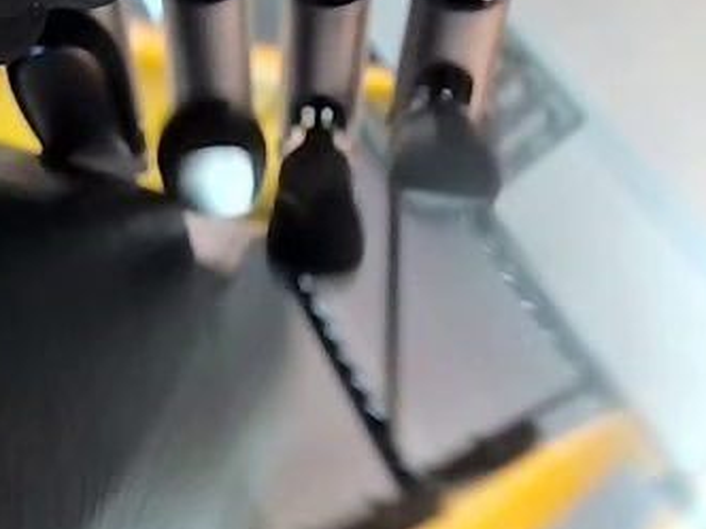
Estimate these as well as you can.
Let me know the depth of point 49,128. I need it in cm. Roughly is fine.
Somewhere near 11 centimetres.
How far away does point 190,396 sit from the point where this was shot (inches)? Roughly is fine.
I'd say 4 inches.
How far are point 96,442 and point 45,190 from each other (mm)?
They're about 33 millimetres apart.
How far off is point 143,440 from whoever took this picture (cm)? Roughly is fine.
Somewhere near 8 centimetres.
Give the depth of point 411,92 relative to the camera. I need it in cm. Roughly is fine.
Around 13 centimetres.
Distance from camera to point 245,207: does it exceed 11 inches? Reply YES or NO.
NO
